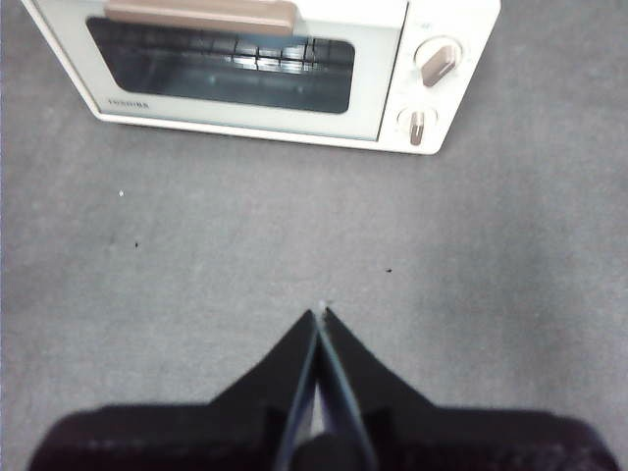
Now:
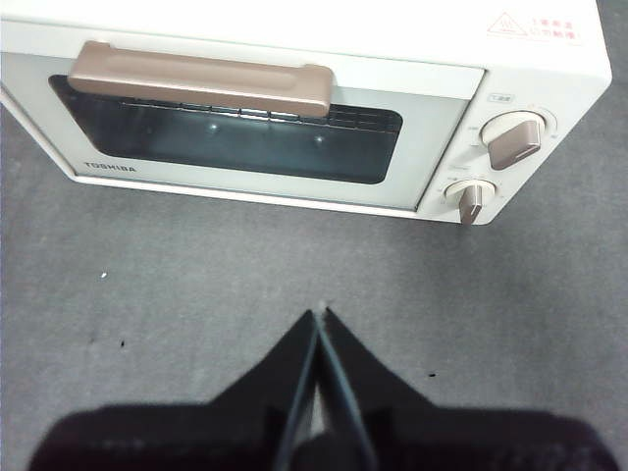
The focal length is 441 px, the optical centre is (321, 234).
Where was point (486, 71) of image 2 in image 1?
[408, 2]
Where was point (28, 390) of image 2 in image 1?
[62, 278]
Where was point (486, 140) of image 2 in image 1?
[419, 65]
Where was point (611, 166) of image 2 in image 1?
[549, 113]
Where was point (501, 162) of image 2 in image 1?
[429, 78]
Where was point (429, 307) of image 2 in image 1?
[389, 221]
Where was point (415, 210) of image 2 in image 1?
[376, 140]
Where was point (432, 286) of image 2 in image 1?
[392, 205]
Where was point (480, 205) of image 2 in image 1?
[422, 125]
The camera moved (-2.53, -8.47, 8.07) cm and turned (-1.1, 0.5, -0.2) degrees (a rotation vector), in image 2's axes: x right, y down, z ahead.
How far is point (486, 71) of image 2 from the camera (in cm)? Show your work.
Match in image 1: (408, 2)
Lens distortion: small
Without the rotation = (408, 2) rotated by (1.1, -0.5, 0.2) degrees = (406, -8)
Disparity in x = 406 - 486 = -80 px
Pixels from centre = 406 - 321 = 85 px
Depth = (focal length * move right - pixels from centre * move ahead) / disparity = (441 * (-2.53) - 85 * 8.07) / (-80) = (-1115.73 - 685.95) / (-80) = -1801.68 / (-80) = 22.5 cm
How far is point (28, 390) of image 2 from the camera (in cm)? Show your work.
Match in image 1: (62, 278)
Lens distortion: small
Without the rotation = (62, 278) rotated by (1.1, -0.5, 0.2) degrees = (57, 269)
Disparity in y = 269 - 390 = -121 px
Pixels from centre = 269 - 234 = 35 px
Depth = (focal length * move down - pixels from centre * move ahead) / disparity = (441 * (-8.47) - 35 * 8.07) / (-121) = (-3735.27 - 282.45) / (-121) = -4017.72 / (-121) = 33.2 cm
